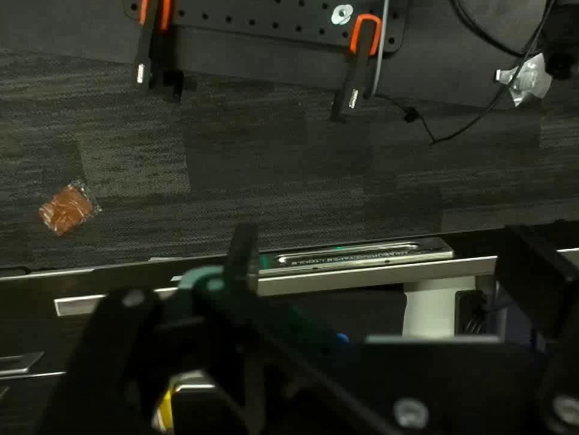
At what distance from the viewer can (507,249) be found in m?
0.154

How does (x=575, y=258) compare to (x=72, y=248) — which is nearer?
(x=575, y=258)

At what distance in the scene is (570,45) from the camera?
1.169m

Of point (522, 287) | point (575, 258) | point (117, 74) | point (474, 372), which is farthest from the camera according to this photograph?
point (117, 74)

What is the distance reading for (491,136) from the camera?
129.1 centimetres

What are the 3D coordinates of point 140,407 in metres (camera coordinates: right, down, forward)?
(-0.028, 0.036, 0.085)

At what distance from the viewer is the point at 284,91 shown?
1300 millimetres

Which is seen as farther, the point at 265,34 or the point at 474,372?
the point at 265,34

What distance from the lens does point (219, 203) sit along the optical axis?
138.5 centimetres

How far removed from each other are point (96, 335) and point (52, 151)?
1.483 m

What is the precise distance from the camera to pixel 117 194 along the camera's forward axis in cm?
140.3

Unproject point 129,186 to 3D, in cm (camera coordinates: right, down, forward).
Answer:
(-50.0, -9.5, 139.6)

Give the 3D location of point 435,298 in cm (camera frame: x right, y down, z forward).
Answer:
(16.9, 9.3, 50.9)

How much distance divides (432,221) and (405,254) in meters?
0.939

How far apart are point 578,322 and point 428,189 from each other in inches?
51.08

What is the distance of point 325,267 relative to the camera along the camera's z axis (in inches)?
18.31

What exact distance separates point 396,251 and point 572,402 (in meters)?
0.419

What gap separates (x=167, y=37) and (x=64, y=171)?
1.015m

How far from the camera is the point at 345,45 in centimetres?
51.7

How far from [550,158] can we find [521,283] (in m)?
1.364

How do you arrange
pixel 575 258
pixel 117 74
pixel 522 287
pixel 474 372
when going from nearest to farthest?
pixel 474 372
pixel 522 287
pixel 575 258
pixel 117 74

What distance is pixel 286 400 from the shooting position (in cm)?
8.3

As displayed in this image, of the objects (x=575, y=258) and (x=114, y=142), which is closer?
(x=575, y=258)
